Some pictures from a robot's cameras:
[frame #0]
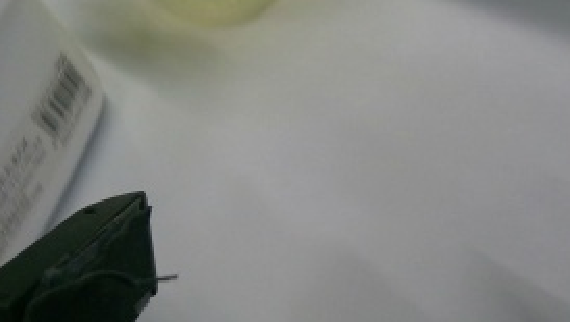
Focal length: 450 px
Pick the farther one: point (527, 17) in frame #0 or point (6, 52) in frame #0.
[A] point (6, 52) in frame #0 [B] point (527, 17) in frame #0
[B] point (527, 17) in frame #0

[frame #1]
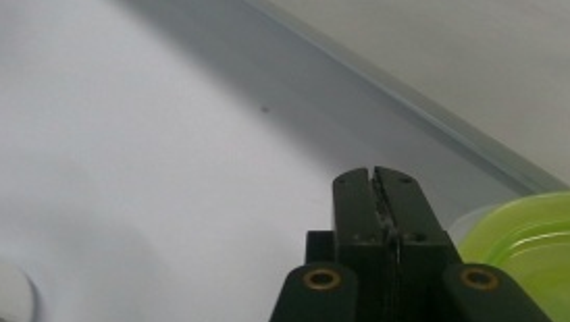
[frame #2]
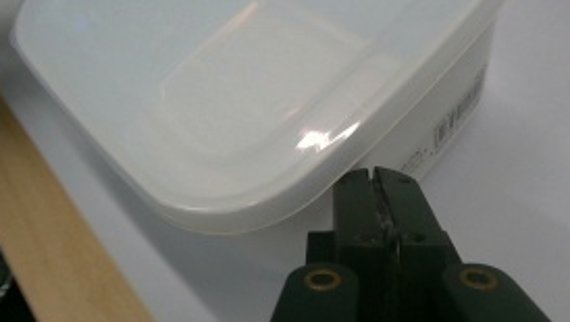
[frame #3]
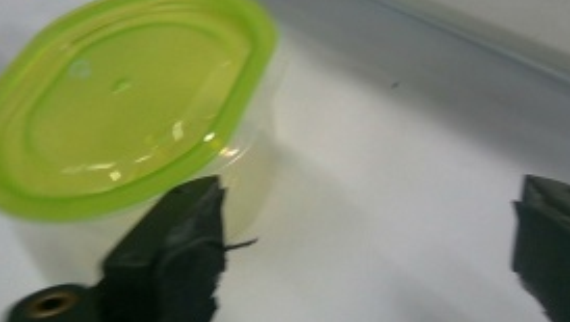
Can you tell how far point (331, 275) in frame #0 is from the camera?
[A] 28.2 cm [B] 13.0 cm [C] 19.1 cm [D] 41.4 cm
[B] 13.0 cm

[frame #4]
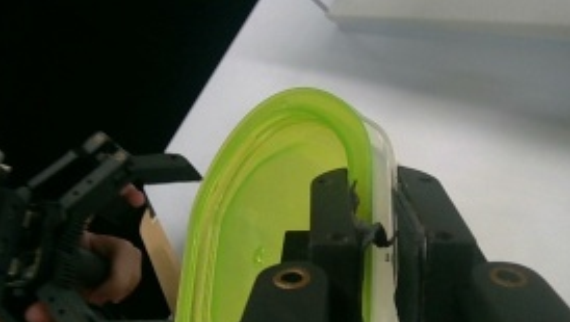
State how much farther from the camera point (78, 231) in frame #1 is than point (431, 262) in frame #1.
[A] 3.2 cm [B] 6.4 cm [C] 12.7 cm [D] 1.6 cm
[C] 12.7 cm

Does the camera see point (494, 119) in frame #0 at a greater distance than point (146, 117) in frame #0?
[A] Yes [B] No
[B] No

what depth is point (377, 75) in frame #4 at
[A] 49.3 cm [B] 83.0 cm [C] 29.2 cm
[C] 29.2 cm

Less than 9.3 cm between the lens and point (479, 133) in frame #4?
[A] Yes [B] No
[B] No

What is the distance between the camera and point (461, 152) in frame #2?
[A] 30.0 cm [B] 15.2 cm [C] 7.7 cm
[B] 15.2 cm

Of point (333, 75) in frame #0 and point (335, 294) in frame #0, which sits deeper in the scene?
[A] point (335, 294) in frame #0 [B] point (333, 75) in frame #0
[B] point (333, 75) in frame #0

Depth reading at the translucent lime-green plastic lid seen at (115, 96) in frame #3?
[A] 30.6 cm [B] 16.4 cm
[B] 16.4 cm

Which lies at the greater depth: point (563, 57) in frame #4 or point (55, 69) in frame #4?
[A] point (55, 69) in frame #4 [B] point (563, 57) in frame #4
[A] point (55, 69) in frame #4

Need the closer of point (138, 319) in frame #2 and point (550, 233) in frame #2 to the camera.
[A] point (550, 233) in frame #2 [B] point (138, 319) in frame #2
[A] point (550, 233) in frame #2

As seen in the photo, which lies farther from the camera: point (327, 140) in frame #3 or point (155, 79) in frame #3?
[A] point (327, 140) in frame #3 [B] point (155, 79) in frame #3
[A] point (327, 140) in frame #3

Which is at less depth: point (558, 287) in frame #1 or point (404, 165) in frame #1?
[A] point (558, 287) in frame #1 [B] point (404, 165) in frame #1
[A] point (558, 287) in frame #1

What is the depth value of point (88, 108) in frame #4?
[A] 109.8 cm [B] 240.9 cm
[A] 109.8 cm

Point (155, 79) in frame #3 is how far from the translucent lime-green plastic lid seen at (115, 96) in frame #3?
1.5 cm

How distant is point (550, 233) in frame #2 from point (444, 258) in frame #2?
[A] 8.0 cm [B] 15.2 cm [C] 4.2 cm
[A] 8.0 cm

